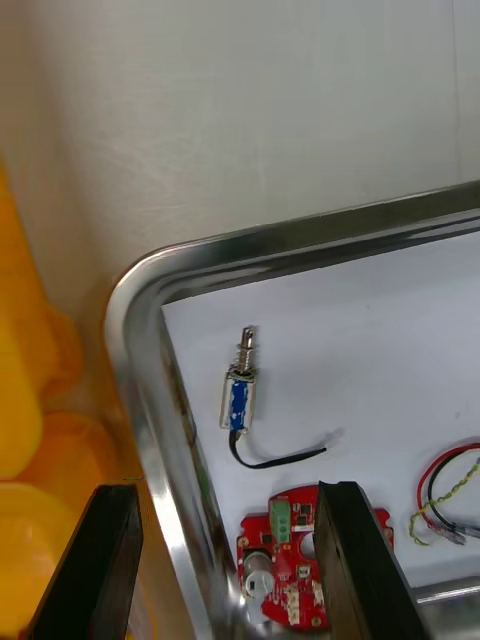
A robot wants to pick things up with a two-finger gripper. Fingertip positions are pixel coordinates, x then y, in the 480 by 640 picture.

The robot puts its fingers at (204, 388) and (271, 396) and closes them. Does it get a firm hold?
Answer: Yes

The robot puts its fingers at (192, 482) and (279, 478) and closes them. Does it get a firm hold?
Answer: No

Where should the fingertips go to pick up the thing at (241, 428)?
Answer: [[199, 401], [273, 406]]

